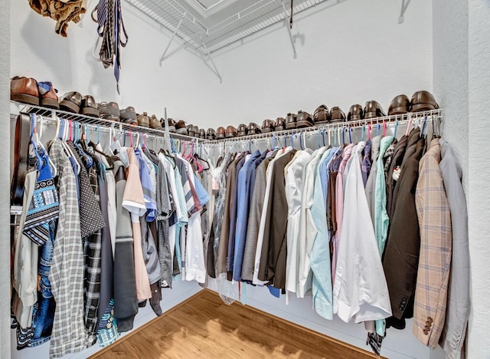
Operator: Give me the width of the shoe on shelf at (423, 102), please.
1. 5 in
2. 2 in
Robot: 1. 5 in
Operator: the depth at the pink garment at (136, 211)?
1. 9 in
2. 45 in
3. 26 in
4. 16 in
Robot: 2. 45 in
